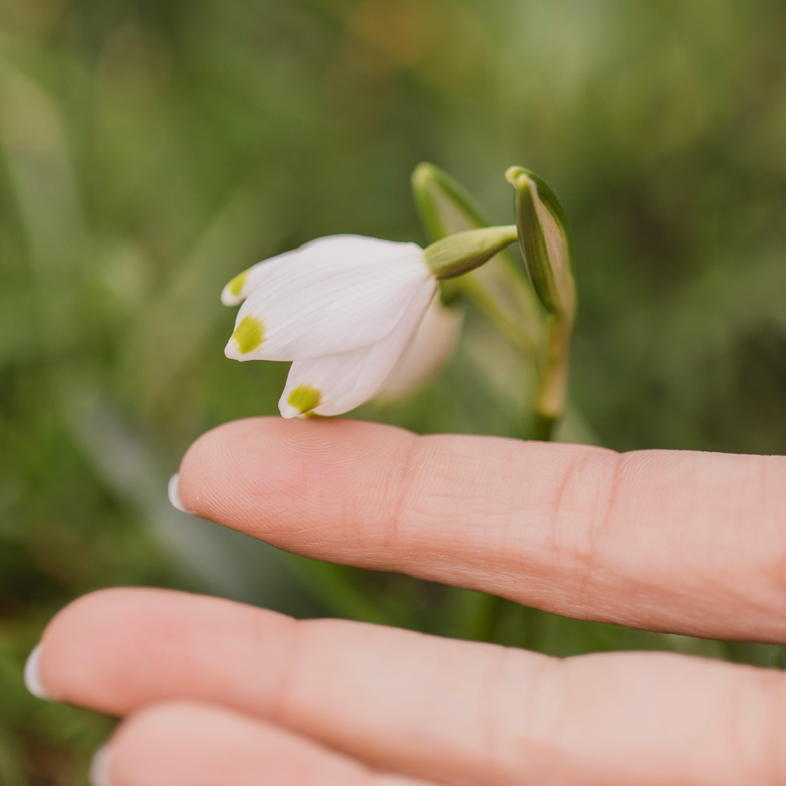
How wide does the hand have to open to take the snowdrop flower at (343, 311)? Probably around 1.7 cm.
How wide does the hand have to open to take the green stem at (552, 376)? Probably around 0.3 cm.
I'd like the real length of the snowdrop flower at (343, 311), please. Around 3.3 cm, longest side.
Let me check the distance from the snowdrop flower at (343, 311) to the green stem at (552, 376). Approximately 2.8 cm.
